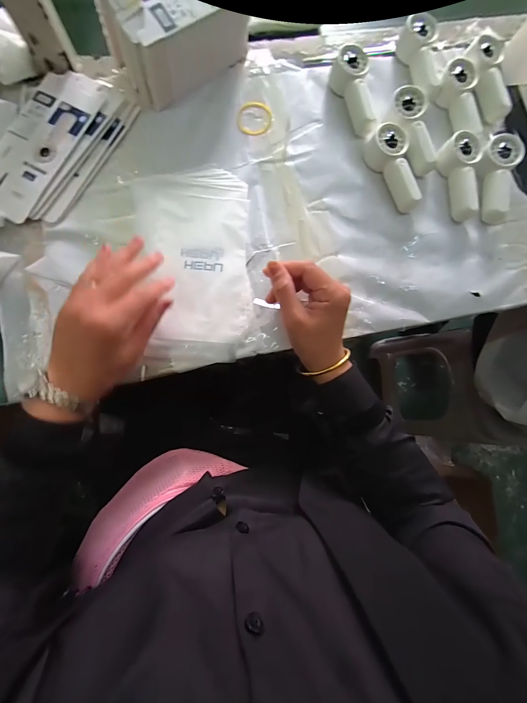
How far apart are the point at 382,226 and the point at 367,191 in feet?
0.171

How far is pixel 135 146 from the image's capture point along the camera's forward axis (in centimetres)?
40.3

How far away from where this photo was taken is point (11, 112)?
1.296 ft

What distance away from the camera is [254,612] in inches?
7.37

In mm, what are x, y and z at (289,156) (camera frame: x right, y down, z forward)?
(35, -264, 418)

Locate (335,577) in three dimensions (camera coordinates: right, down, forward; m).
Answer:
(0.047, 0.148, 0.202)

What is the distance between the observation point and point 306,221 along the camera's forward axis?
40.9 cm

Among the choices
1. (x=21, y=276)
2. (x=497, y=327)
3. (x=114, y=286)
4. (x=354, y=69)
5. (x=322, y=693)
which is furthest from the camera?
(x=497, y=327)

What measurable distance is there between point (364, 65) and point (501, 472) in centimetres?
130.9

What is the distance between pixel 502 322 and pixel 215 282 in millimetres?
571

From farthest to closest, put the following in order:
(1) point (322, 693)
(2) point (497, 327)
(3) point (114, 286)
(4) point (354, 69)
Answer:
(2) point (497, 327)
(4) point (354, 69)
(3) point (114, 286)
(1) point (322, 693)

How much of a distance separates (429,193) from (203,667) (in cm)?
53.3

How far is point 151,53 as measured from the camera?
0.350 m

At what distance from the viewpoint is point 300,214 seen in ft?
1.341

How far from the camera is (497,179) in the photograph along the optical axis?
1.348 feet

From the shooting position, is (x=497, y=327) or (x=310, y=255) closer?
(x=310, y=255)

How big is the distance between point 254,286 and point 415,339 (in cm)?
70.9

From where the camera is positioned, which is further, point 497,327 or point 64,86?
point 497,327

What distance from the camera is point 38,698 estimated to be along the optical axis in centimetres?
16.3

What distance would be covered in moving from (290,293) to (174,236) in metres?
0.180

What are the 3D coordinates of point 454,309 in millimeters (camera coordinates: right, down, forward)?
(248, -55, 401)

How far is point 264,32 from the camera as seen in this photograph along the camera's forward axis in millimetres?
449
